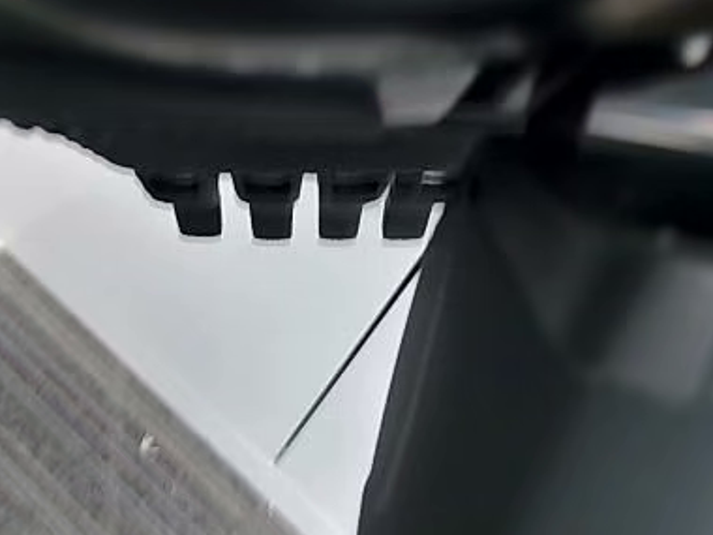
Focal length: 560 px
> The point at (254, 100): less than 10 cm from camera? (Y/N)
Y
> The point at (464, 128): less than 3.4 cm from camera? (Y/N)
N
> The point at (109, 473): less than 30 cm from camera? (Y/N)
N
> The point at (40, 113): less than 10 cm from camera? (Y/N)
Y
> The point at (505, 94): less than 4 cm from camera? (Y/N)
N
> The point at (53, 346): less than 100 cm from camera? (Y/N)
Y
